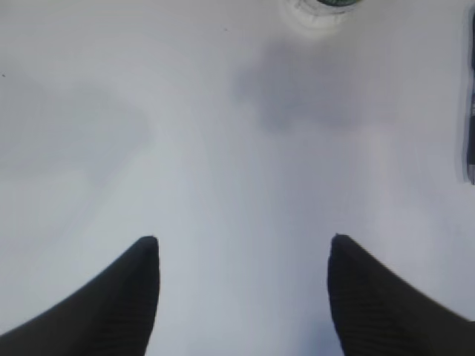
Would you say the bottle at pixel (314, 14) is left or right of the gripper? Right
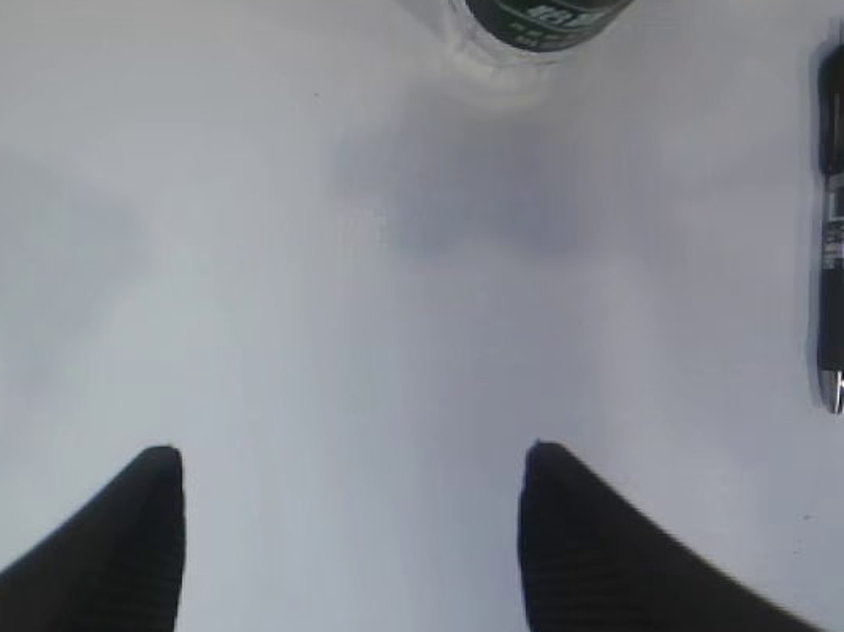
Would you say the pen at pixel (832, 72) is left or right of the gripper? Right
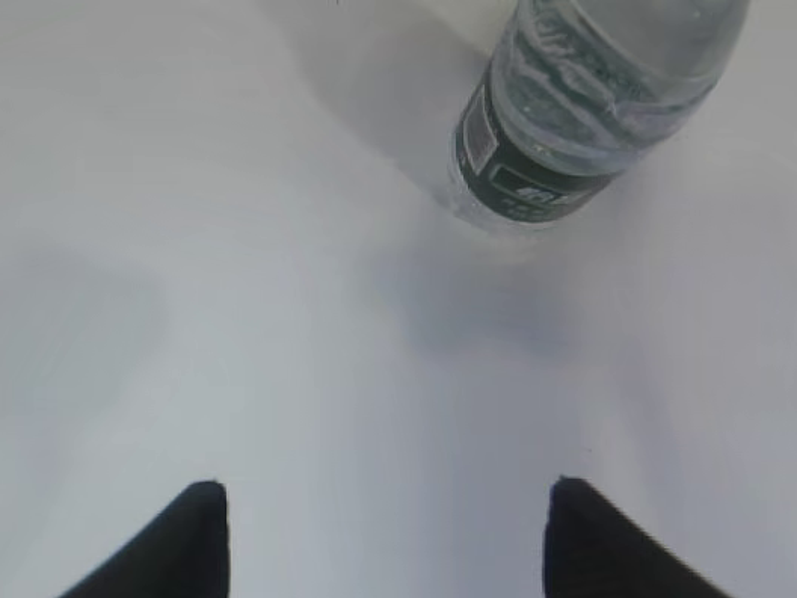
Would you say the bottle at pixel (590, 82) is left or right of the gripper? Right
